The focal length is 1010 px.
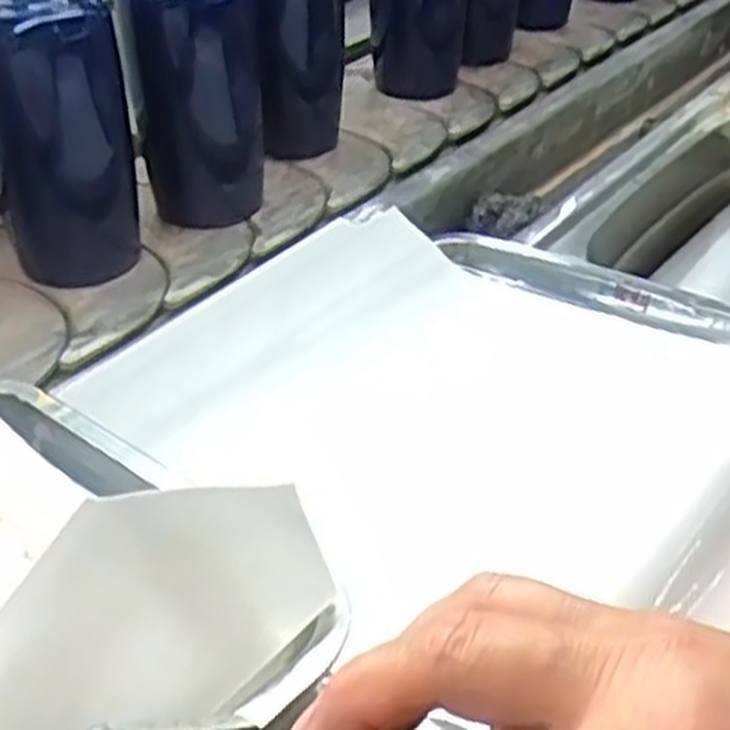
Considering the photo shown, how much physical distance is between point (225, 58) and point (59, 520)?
1.165ft

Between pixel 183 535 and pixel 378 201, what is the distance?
17.85 inches

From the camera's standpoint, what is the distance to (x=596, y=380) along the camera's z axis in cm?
62.5

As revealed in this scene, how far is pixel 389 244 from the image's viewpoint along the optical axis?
68.0 centimetres

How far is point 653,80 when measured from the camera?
1.05 m

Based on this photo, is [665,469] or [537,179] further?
[537,179]

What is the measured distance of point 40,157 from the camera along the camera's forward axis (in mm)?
605

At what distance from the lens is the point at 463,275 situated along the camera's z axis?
26.70 inches

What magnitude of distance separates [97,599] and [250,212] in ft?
1.56

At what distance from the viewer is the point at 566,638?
21.4cm

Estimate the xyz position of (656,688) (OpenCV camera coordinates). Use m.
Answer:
(0.058, 0.065, 0.200)

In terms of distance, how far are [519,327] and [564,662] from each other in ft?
1.50

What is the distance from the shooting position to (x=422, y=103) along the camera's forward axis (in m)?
0.89

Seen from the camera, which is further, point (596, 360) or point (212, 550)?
point (596, 360)

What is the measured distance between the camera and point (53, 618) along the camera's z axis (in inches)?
10.34

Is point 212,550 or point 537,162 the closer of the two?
point 212,550

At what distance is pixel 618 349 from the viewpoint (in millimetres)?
611

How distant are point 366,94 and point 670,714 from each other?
0.79 m

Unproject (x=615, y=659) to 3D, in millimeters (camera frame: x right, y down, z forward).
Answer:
(53, 62, 209)

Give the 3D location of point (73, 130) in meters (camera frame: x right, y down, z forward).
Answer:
(-0.170, -0.137, 0.600)

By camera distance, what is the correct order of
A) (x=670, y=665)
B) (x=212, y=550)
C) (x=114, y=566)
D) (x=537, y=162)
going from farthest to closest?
(x=537, y=162) > (x=212, y=550) > (x=114, y=566) > (x=670, y=665)

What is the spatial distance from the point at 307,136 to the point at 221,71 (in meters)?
0.15

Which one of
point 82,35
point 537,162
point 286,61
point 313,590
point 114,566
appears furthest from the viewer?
point 537,162
